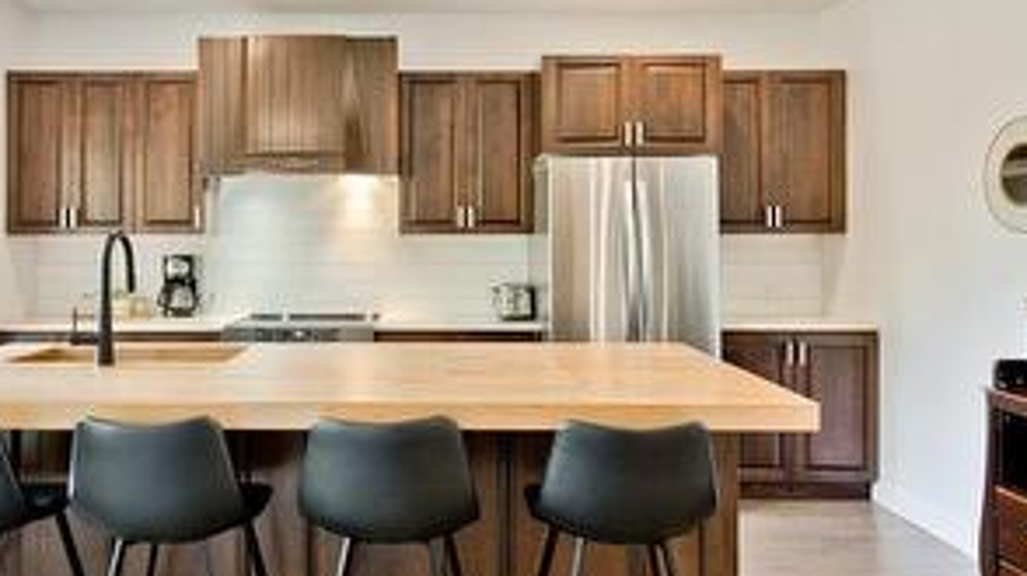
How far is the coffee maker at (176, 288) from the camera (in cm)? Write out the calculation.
Edge pixels: (179, 252), (179, 316)
True size ~ 36.7 cm
Size in pixels = 316 - 252 = 64 px
Focal length ~ 950 px
Depth = focal length * true size / size in pixels = 950 * 36.7 / 64 = 544.8 cm
